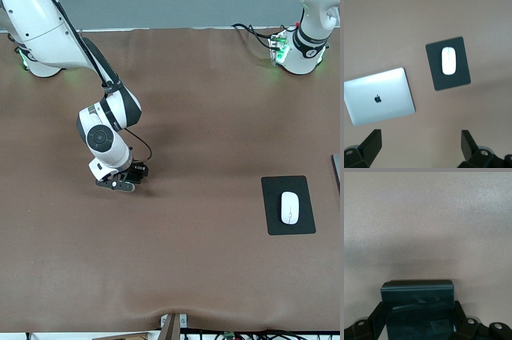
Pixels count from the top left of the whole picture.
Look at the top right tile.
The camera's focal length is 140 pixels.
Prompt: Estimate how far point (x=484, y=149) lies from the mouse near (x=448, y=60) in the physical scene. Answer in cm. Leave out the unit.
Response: 48.0

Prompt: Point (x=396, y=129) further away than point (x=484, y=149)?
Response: yes

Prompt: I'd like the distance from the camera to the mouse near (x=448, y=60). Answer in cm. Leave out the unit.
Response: 56.2

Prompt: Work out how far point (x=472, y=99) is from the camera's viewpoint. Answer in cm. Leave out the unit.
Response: 61.3

